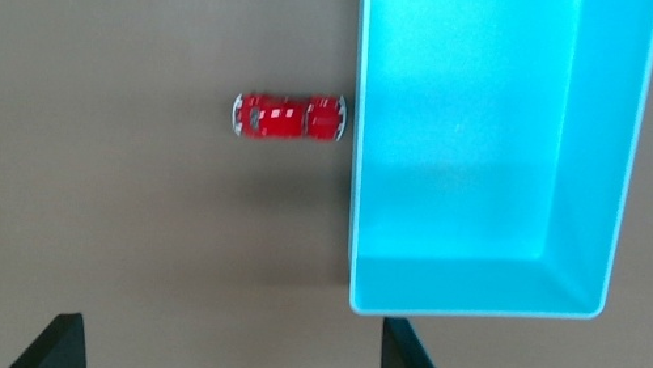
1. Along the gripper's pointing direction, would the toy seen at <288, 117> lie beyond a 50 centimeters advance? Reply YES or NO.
NO
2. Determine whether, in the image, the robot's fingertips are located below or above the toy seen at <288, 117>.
below
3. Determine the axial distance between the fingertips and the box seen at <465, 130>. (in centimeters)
37.5 centimeters
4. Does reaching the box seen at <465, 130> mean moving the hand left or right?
right
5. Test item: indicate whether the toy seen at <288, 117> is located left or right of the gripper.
right
